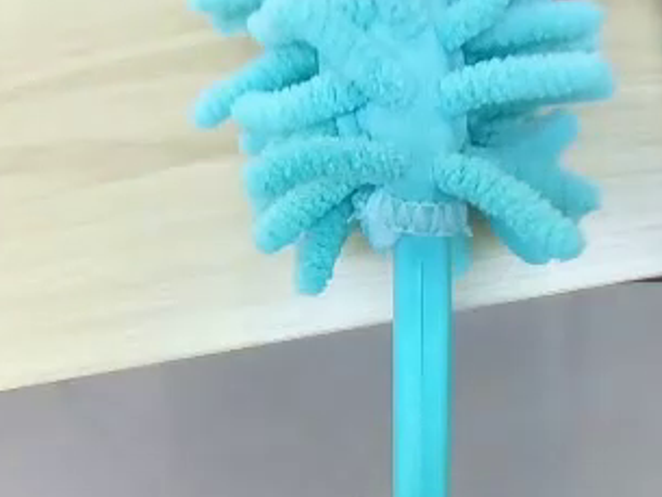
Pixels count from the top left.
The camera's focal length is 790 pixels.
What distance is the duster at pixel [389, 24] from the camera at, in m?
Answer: 0.125 m.
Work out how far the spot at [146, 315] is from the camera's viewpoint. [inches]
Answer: 8.2 in.
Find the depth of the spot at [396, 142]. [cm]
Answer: 12.4 cm.
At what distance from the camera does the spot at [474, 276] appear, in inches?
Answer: 7.6 in.
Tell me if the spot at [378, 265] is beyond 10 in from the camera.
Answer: No.
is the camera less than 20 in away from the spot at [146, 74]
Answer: Yes.
